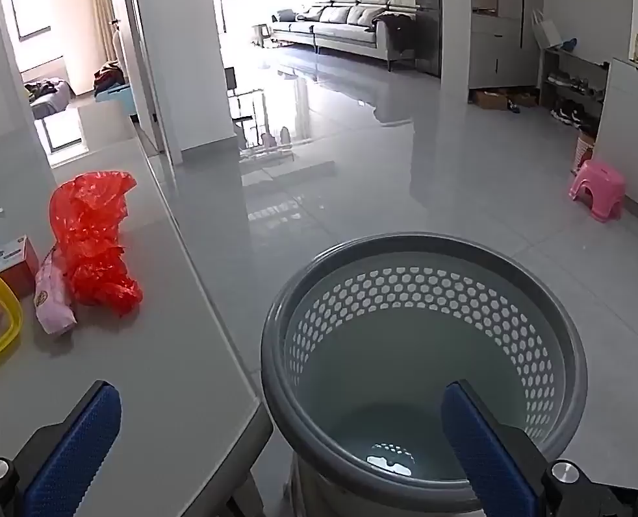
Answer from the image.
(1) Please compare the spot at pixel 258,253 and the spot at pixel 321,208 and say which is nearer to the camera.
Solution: The spot at pixel 258,253
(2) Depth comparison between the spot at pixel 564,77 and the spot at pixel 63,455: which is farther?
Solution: The spot at pixel 564,77
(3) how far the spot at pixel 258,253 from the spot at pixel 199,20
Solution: ~1.47m
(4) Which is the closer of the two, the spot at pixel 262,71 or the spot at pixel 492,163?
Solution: The spot at pixel 492,163
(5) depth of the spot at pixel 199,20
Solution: ~1.93m
